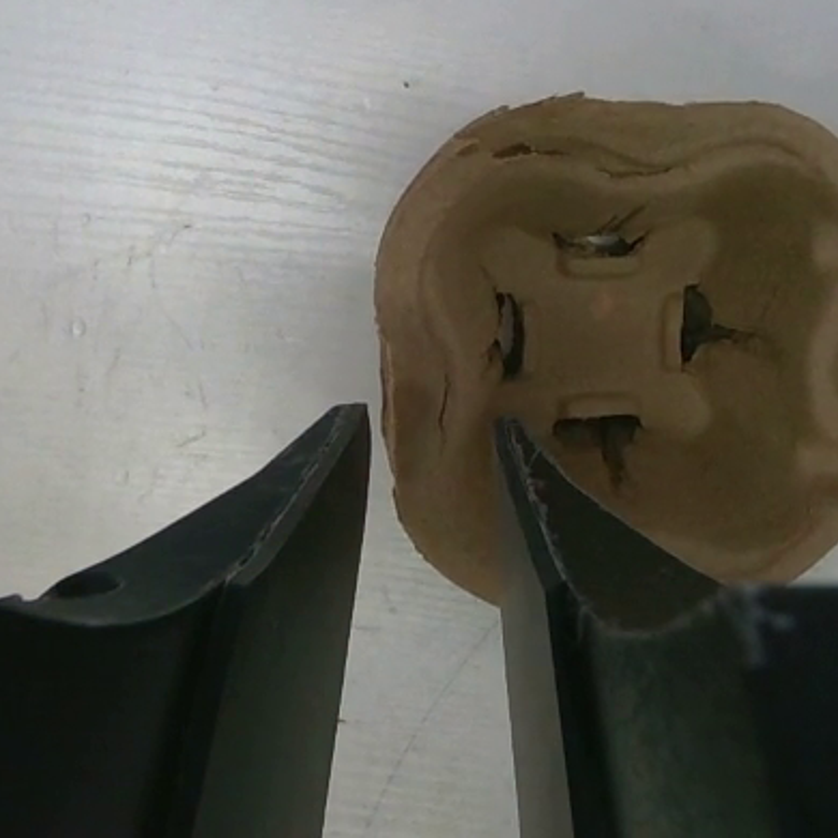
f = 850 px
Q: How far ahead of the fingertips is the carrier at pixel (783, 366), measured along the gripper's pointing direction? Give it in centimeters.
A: Projected onto the approach axis, the distance from the fingertips to the carrier at pixel (783, 366) comes to 3.4 centimeters.
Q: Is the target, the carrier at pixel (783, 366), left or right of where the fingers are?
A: The carrier at pixel (783, 366) lies to the gripper's right.
